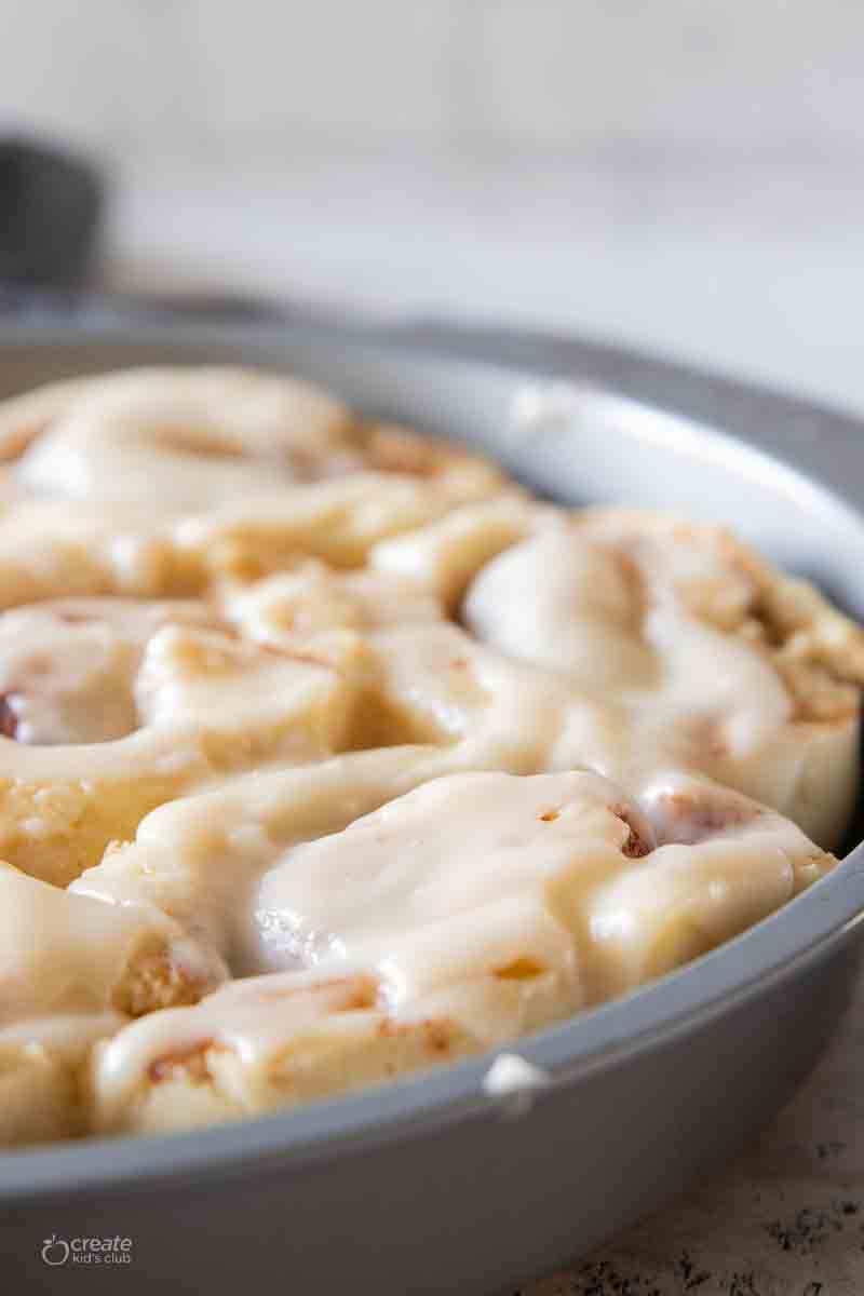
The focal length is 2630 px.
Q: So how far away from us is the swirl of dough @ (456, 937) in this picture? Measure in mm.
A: around 300 millimeters
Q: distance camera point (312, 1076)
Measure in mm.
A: around 286 millimeters
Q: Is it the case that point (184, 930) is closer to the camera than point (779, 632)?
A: yep
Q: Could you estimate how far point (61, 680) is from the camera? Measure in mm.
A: around 363 millimeters
